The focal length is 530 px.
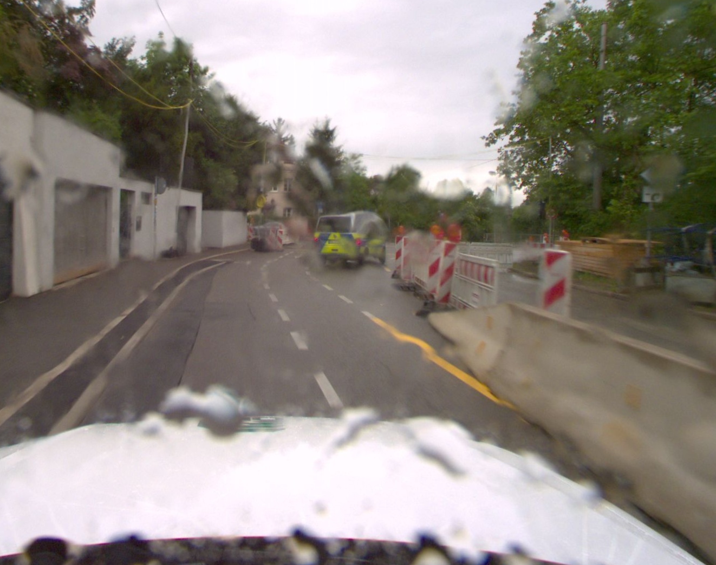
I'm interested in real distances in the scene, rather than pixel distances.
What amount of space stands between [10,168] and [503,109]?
1081 inches

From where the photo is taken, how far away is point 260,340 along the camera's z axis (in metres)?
6.99

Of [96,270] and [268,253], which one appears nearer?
[96,270]

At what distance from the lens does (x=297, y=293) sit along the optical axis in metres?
11.6

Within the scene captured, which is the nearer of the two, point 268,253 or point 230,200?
point 268,253

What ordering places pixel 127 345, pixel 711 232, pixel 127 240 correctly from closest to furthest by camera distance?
pixel 127 345 → pixel 711 232 → pixel 127 240

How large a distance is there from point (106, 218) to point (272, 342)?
356 inches

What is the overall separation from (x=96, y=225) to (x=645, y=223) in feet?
69.3

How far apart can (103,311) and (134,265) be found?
8021 millimetres

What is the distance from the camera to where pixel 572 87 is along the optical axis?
2274cm

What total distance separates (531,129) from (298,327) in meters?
24.4

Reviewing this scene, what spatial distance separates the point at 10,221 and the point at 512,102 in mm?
27243

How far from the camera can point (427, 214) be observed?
61147 mm

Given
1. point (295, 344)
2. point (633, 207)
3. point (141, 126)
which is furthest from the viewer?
point (633, 207)

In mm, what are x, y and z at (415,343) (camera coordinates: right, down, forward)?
(661, 762, 7335)

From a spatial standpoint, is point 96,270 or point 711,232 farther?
point 711,232

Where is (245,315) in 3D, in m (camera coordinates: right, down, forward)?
(-1.88, 0.56, 8.59)

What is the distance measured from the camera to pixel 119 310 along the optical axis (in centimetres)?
807

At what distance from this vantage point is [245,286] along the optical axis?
12.3m

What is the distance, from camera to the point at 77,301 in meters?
8.74

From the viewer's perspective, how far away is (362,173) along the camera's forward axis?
249 feet

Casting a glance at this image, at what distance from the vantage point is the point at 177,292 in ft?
34.9

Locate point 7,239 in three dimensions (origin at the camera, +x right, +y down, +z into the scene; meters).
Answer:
(-6.08, -0.66, 8.05)
